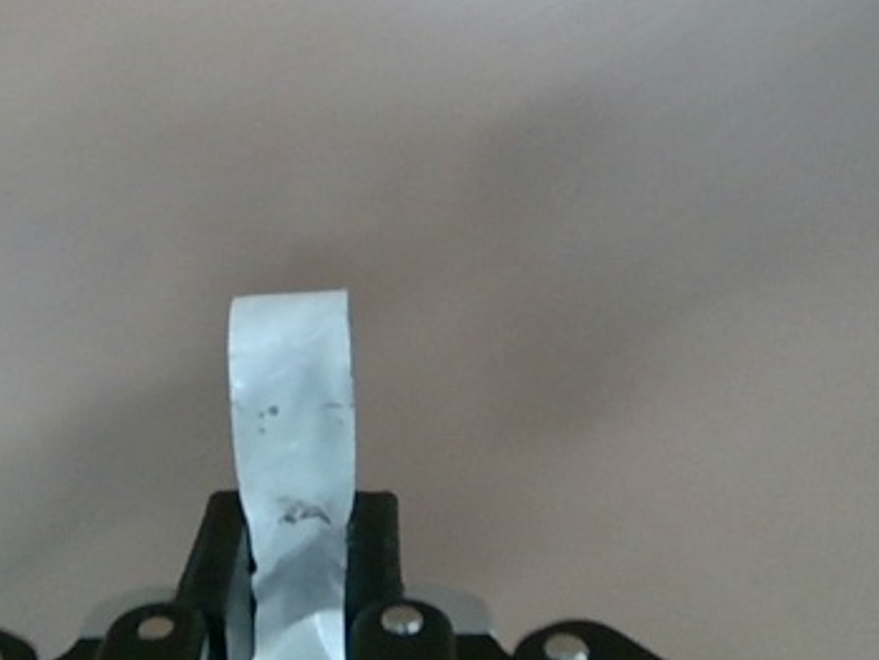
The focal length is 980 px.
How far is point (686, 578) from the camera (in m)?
0.22
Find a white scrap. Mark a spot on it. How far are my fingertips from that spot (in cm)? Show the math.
Where the fingertips would meet: pixel (302, 545), depth: about 16.4 cm
White scrap: pixel (290, 401), depth: about 15.3 cm
Forward = object depth - fingertip depth = 15.3 - 16.4 = -1.1 cm
Right of the fingertips: about -0.1 cm
Down from the fingertips: about -2.7 cm
Total distance = sqrt(forward^2 + right^2 + down^2) = sqrt((-1.1)^2 + (-0.1)^2 + (-2.7)^2) = 2.9 cm
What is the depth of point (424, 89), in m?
0.21
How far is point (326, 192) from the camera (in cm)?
21.5
